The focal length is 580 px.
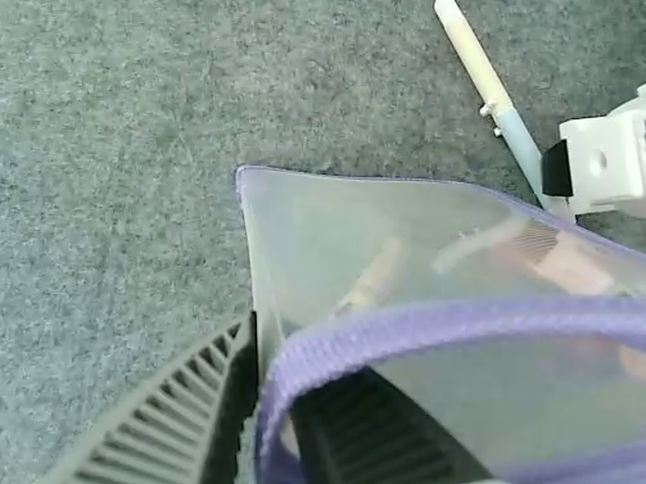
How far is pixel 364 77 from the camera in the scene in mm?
267

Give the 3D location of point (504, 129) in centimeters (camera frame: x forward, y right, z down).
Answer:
(27.2, 8.3, -5.2)

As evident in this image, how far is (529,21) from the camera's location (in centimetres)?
27.9

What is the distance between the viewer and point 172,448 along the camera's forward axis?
0.090 m

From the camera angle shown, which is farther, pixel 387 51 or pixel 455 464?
pixel 387 51

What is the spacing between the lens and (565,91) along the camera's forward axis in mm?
284

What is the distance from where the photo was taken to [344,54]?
26.5 cm

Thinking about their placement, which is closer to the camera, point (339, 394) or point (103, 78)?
point (339, 394)

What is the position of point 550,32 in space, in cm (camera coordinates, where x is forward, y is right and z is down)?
(28.1, 10.7, -9.9)

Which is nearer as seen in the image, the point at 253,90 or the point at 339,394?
the point at 339,394

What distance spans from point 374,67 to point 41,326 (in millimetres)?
183

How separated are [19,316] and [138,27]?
132mm

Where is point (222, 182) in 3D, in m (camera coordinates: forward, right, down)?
(0.256, -0.044, -0.026)

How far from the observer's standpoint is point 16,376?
233 millimetres

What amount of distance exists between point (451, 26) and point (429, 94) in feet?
0.102

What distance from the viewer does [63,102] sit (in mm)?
246

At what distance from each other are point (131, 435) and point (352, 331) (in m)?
0.039

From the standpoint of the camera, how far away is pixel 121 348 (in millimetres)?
241

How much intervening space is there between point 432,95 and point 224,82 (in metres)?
0.096

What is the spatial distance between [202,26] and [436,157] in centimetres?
12.1

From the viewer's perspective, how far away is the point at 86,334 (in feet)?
0.785
